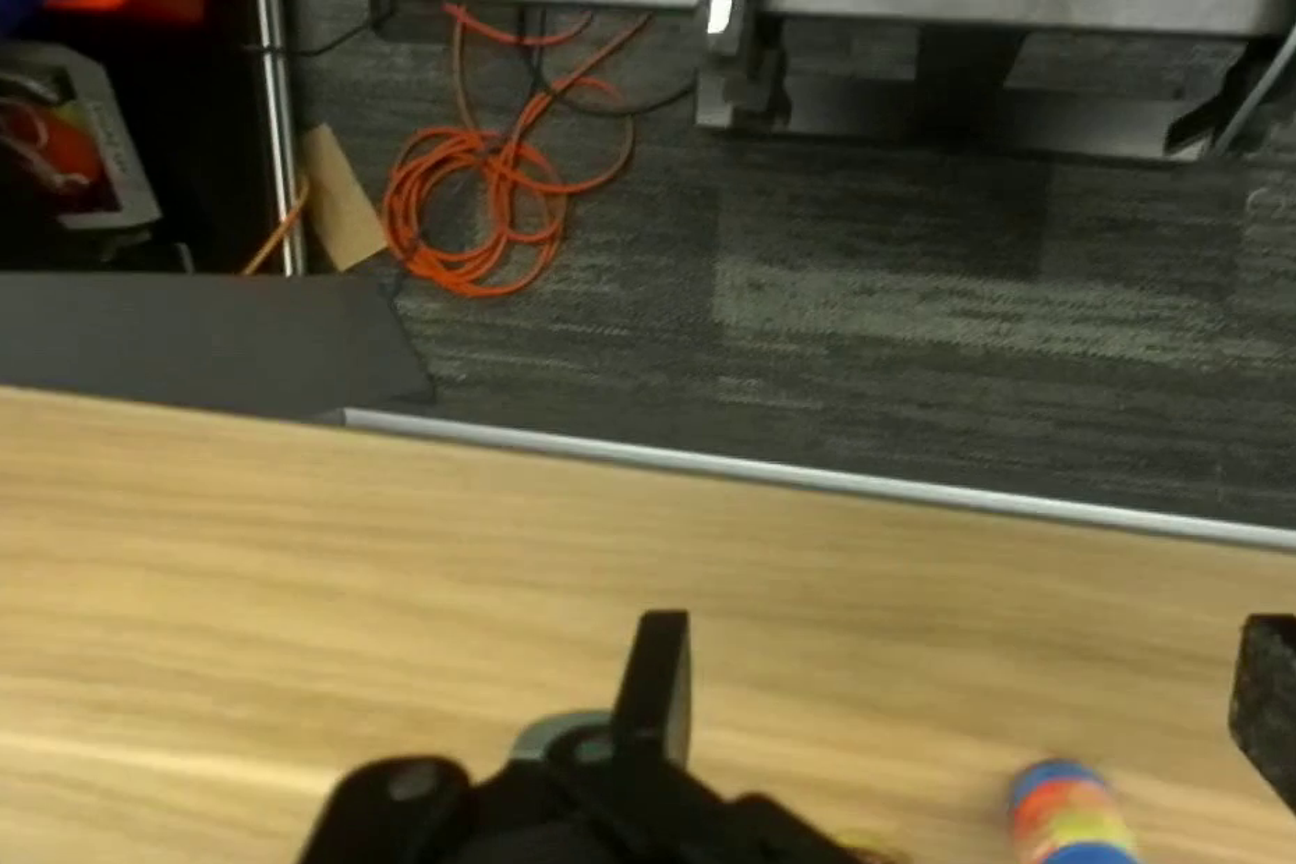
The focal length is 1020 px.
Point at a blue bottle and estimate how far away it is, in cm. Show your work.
Location: (1069, 815)
Opposite edges: (1015, 849), (1119, 804)
Size in the image = √((1119 - 1015)² + (849 - 804)²) = 113 px
Physical size ≈ 3.3 cm
Depth = focal length × physical size / size in the image = 1020 × 3.3 / 113 = 29.8 cm
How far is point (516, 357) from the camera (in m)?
1.475
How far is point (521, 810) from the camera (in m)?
0.111
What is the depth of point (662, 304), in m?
1.435
